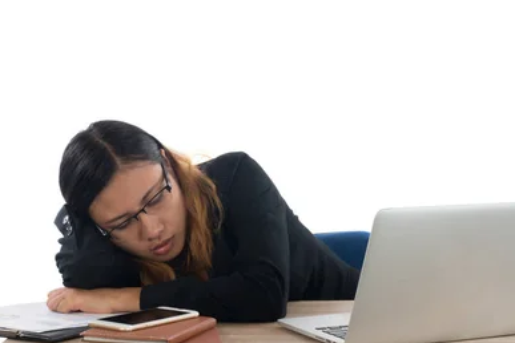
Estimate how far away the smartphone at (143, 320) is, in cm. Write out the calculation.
Opposite edges: (89, 327), (191, 310)
True size across the line of sight ≈ 21.8 cm
Size in the image = √((191 − 89)² + (327 − 310)²) = 103 px
Focal length ≈ 1060 px
Distance = focal length × true size / size in the image = 1060 × 21.8 / 103 = 224.3 cm
